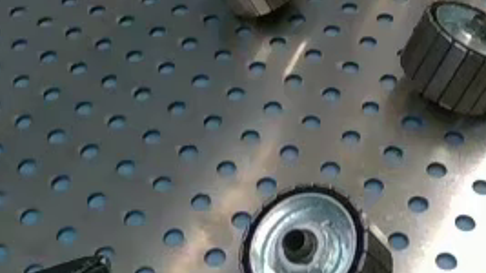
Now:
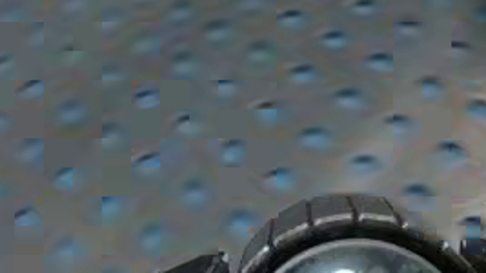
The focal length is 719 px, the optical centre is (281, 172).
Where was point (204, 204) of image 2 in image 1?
[0, 159]
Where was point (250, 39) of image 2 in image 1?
[44, 49]
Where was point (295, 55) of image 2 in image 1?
[76, 57]
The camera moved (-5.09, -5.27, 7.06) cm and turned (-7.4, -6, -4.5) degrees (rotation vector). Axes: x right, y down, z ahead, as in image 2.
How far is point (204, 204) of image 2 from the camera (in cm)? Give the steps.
Match in image 1: (0, 159)
Lens distortion: small
Without the rotation = (0, 159) rotated by (7.4, 6, 4.5) degrees = (86, 49)
Parallax in y = 49 - 204 = -155 px
Pixels from centre = 49 - 172 = -123 px
Depth = (focal length × move down - pixels from centre × move ahead) / parallax = (719 × (-5.27) - (-123) × 7.06) / (-155) = (-3789.13 - (-868.38)) / (-155) = -2920.75 / (-155) = 18.8 cm
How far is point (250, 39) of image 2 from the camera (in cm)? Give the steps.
Match in image 1: (44, 49)
Lens distortion: small
Without the rotation = (44, 49) rotated by (7.4, 6, 4.5) degrees = (133, -60)
Parallax in x = 133 - 250 = -117 px
Pixels from centre = 133 - 281 = -148 px
Depth = (focal length × move right - pixels from centre × move ahead) / parallax = (719 × (-5.09) - (-148) × 7.06) / (-117) = (-3659.71 - (-1044.88)) / (-117) = -2614.83 / (-117) = 22.3 cm
